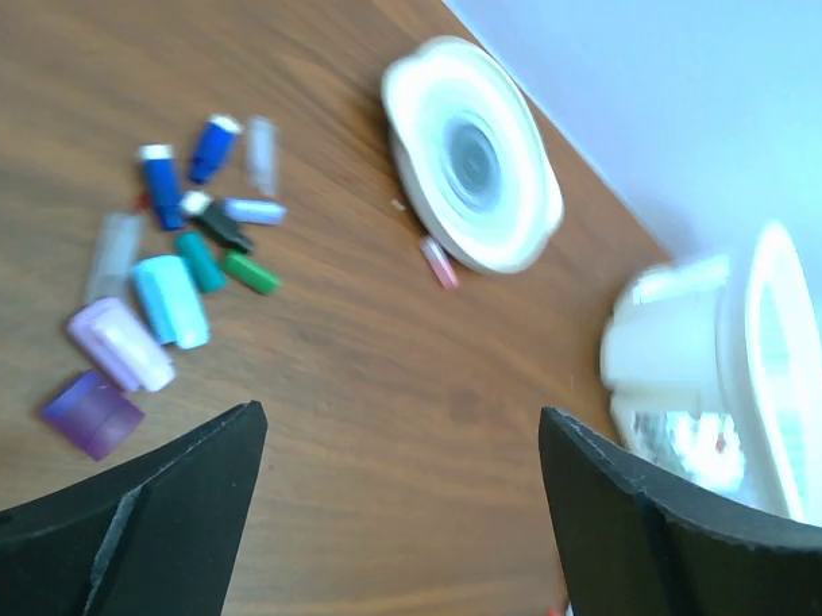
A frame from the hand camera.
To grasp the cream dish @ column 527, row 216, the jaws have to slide right.
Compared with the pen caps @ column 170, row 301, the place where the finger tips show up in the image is lower.
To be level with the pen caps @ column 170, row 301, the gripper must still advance 4 in.
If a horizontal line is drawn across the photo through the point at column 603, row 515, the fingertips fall above it.
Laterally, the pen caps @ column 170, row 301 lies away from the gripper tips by 4 in to the left.
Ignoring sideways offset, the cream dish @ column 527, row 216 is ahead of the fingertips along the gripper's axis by 12 in.
